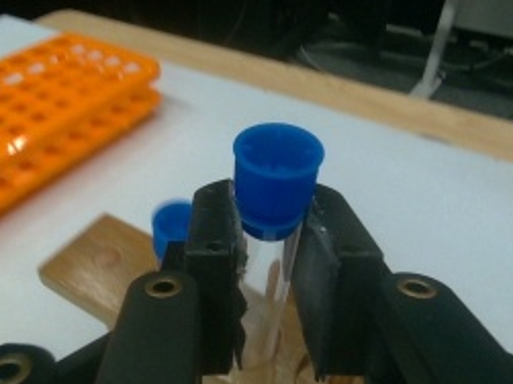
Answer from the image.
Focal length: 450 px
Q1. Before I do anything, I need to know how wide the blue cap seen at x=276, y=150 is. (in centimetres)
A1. 1.3 centimetres

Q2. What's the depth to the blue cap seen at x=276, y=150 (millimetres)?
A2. 71 millimetres

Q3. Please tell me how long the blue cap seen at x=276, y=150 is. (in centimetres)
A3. 1.9 centimetres

